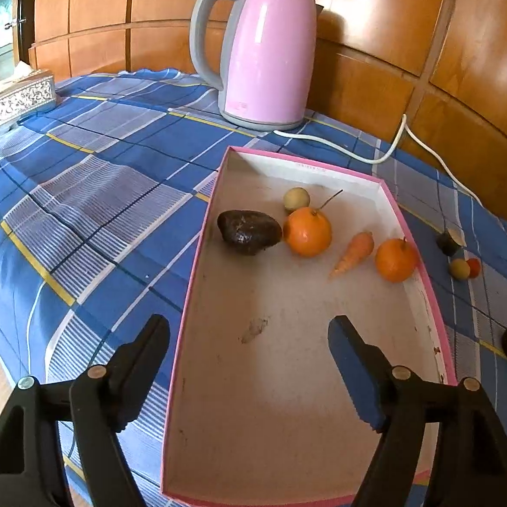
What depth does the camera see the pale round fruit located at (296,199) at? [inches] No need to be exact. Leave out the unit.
10
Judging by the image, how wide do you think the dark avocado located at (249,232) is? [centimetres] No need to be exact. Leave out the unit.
5
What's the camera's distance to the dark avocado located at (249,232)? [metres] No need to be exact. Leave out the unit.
0.20
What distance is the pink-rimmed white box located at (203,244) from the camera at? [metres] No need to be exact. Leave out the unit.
0.19
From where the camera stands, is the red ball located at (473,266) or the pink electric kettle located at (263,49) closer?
red ball
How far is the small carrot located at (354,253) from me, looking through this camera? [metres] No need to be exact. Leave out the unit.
0.22
